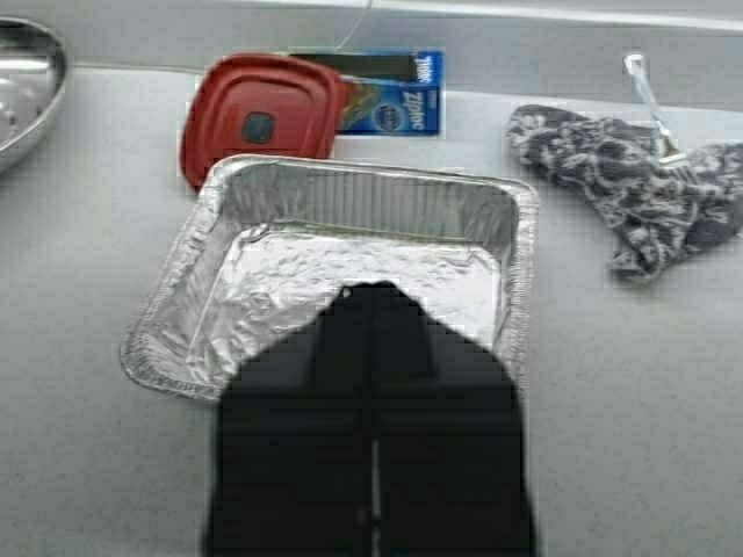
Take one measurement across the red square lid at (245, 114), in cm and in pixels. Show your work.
Physical span: about 14.9 cm
Edge pixels: (185, 130), (344, 90)
Apparent span = sqrt((344 - 185)^2 + (130 - 90)^2) = 164 px
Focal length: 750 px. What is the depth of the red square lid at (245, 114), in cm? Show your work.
Depth = focal length * physical span / apparent span = 750 * 14.9 / 164 = 68.1 cm
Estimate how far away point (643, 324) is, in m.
0.549
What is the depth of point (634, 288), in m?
0.572
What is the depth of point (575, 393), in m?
0.512
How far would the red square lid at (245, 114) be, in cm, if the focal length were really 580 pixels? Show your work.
Depth = focal length * physical span / apparent span = 580 * 14.9 / 164 = 52.7 cm
